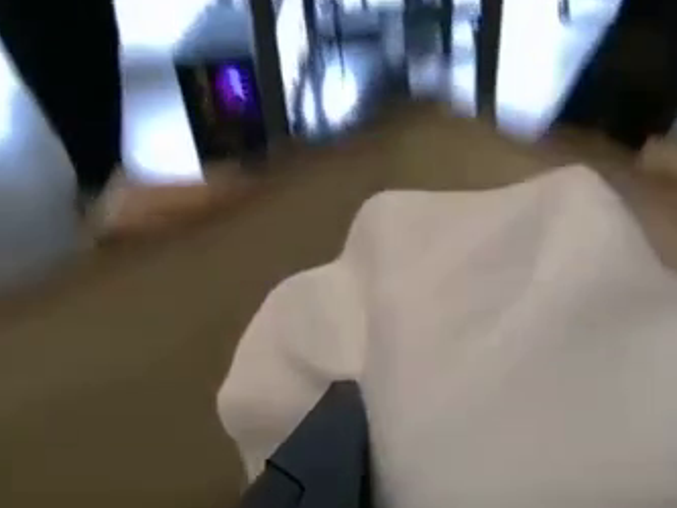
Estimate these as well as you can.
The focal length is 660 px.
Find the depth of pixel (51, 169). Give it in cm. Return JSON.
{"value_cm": 251.5}
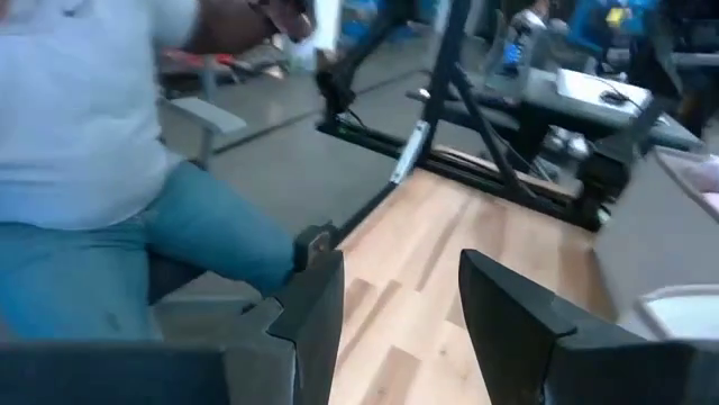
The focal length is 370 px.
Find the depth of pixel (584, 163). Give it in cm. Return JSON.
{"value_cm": 70.0}
